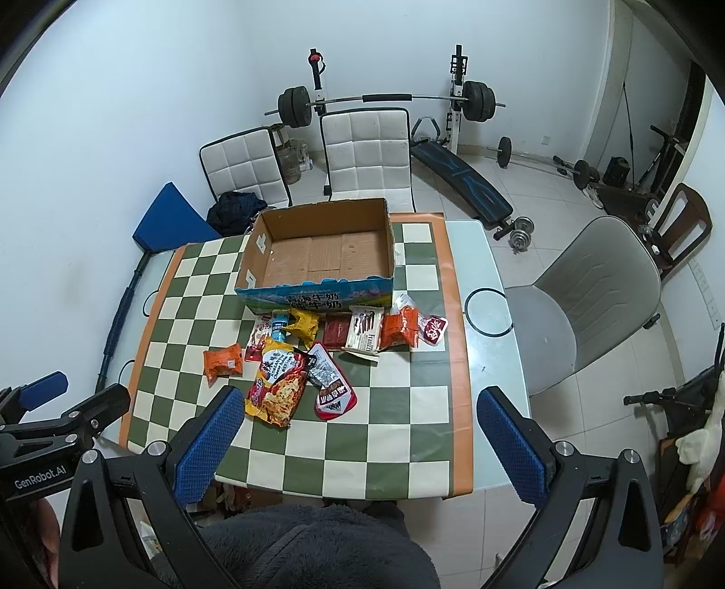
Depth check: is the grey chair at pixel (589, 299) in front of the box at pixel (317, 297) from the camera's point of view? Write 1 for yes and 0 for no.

0

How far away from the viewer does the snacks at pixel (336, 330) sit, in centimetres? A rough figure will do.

52 cm.

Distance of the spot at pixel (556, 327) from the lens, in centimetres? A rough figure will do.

80 cm.

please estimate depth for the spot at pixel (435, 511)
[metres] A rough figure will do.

0.89 m.

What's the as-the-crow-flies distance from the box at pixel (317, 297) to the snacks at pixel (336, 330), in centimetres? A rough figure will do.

7 cm.

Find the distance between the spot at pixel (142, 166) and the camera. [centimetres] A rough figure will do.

71 cm.

